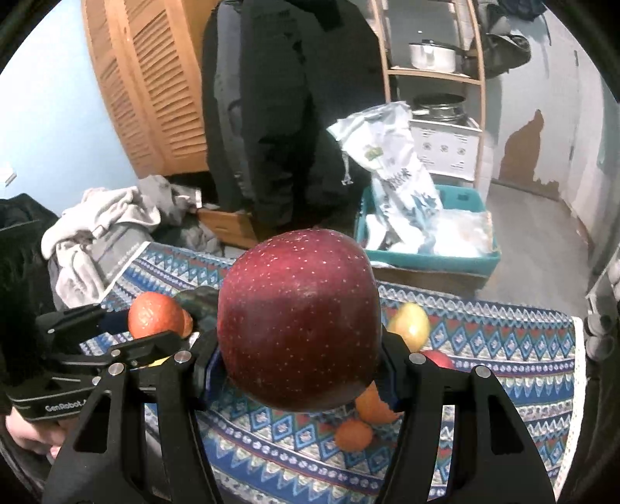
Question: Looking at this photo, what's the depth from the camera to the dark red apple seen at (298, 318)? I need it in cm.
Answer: 6.2 centimetres.

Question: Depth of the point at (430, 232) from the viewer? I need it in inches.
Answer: 19.3 inches.

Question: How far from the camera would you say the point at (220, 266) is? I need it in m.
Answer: 0.516 metres.

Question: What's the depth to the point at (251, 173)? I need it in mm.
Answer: 596 millimetres.

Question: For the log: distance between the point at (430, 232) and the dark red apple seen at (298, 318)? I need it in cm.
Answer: 52.8 centimetres.

